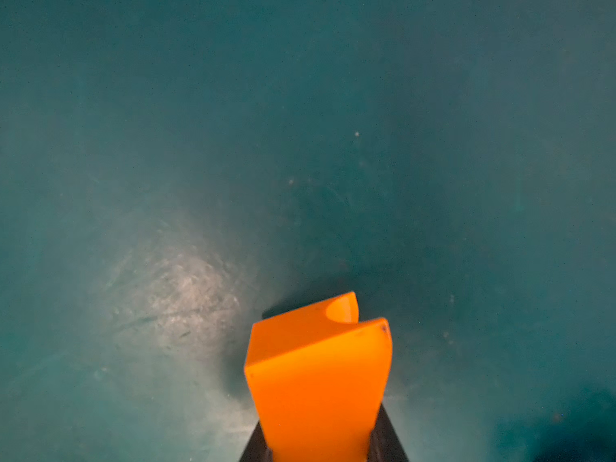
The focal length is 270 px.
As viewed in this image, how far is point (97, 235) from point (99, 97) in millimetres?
42

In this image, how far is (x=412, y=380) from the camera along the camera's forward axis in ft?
0.346

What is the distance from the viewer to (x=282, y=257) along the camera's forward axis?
10.0 cm

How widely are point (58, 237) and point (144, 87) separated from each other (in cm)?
5.7

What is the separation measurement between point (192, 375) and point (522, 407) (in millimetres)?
135

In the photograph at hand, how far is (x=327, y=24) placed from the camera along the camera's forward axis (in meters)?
0.093

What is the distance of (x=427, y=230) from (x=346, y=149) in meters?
0.041

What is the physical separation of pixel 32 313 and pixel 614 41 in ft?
0.733

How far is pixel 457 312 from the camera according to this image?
0.338ft

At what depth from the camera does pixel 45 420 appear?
103 mm

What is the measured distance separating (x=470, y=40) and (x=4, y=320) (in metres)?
0.188

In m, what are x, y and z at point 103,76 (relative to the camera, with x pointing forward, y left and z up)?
(0.093, 0.066, 0.046)

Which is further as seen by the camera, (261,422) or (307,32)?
(307,32)

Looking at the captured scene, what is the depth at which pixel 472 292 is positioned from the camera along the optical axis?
0.336 feet

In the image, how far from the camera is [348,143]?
0.097m

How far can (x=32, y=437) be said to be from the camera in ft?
0.341

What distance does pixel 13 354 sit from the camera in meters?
0.100

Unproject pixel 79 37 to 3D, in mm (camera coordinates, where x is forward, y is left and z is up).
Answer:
(92, 72, 57)

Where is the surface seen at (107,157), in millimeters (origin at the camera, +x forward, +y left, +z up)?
(95, 67, 23)

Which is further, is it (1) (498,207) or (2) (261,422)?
(1) (498,207)

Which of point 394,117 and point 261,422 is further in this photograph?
point 394,117
